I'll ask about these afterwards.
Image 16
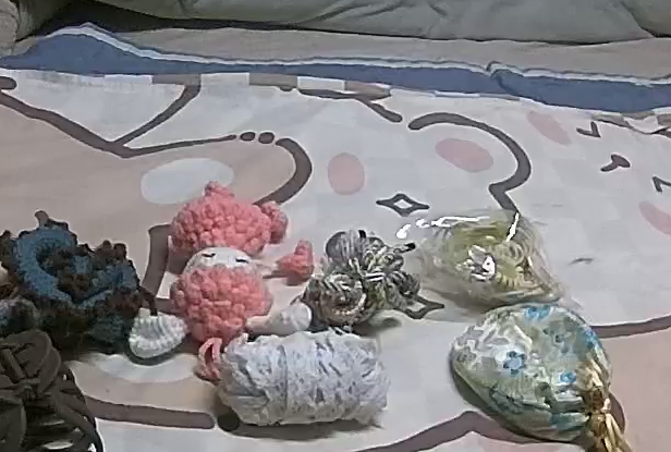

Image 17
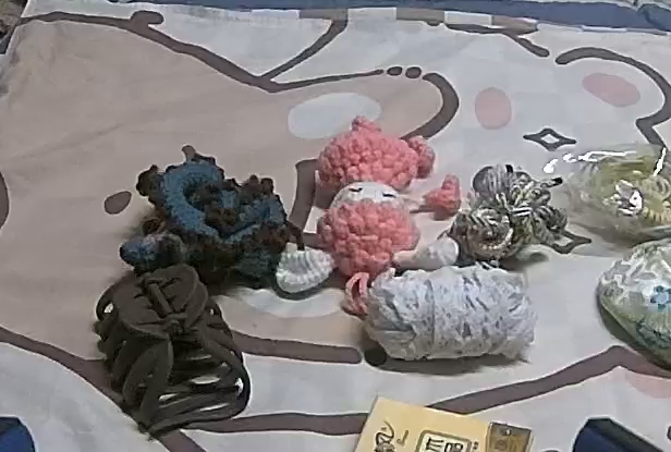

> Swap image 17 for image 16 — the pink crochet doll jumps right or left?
left
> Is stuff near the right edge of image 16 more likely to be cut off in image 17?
yes
